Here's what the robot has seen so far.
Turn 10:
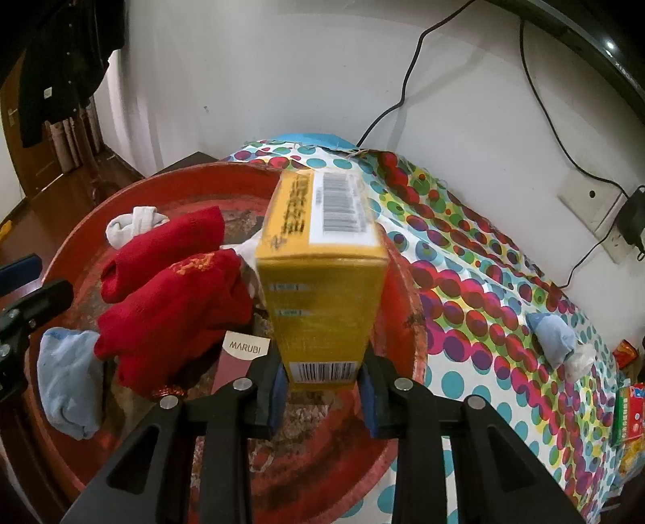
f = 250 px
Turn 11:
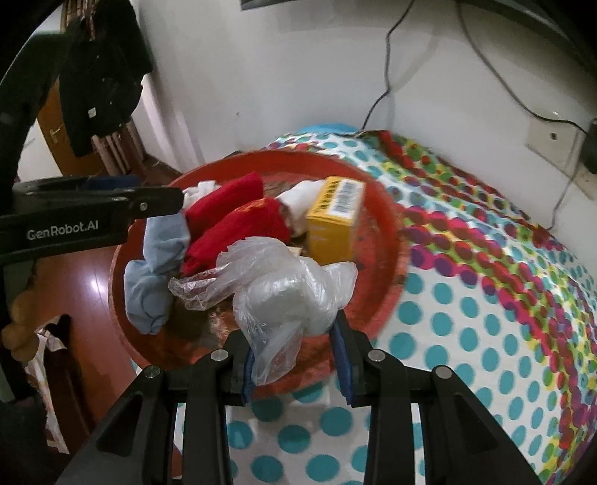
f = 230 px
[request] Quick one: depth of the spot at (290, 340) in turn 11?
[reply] ~9.6 cm
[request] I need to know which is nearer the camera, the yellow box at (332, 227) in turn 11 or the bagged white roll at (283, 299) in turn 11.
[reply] the bagged white roll
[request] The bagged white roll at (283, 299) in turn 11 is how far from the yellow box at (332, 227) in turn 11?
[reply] ~6.9 cm
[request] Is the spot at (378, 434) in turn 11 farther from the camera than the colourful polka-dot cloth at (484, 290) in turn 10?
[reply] nope
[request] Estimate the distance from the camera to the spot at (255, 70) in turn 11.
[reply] ~45.2 cm
